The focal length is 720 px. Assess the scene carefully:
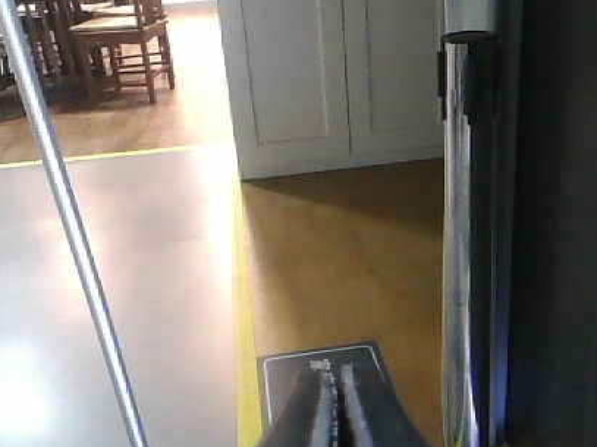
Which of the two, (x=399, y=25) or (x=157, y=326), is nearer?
(x=157, y=326)

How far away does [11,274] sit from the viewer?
7.770 ft

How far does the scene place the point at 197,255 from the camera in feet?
7.76

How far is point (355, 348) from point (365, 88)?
4.646 ft

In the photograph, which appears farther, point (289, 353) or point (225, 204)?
point (225, 204)

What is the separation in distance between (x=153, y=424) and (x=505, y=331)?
0.82 metres

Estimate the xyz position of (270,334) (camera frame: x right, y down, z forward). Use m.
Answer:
(-0.073, 0.289, 1.876)

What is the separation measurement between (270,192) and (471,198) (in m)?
1.95

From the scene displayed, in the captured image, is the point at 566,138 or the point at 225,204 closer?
the point at 566,138

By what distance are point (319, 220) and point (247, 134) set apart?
59.5 cm

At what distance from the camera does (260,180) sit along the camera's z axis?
295.8 centimetres

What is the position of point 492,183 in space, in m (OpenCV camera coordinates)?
(0.242, -0.050, 0.898)

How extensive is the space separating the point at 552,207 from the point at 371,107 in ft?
6.43

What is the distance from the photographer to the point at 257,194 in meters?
2.82

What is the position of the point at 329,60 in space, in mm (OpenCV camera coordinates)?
(120, -636, 2838)

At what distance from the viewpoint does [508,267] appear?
114.1 cm

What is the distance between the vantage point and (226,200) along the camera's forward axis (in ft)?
9.15

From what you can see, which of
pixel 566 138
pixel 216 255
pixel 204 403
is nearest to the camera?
pixel 566 138

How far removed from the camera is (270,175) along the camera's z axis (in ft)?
9.82

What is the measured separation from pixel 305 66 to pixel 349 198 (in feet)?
1.85

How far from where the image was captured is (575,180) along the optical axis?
95.7 cm

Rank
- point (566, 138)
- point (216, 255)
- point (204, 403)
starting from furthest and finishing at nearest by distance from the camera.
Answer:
point (216, 255)
point (204, 403)
point (566, 138)

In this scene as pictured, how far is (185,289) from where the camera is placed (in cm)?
215.4
